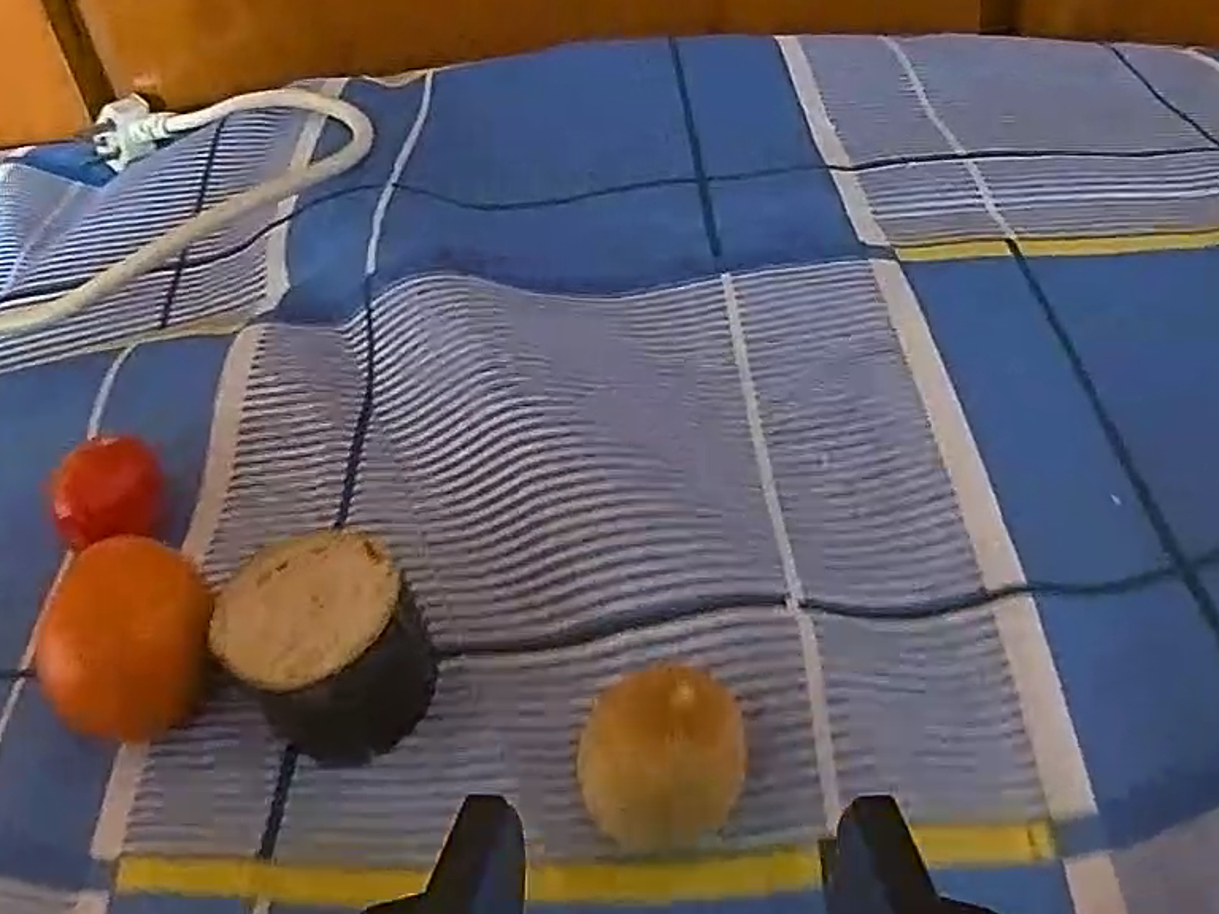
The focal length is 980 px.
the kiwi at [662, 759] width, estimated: 26 mm
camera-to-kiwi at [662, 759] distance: 138 mm
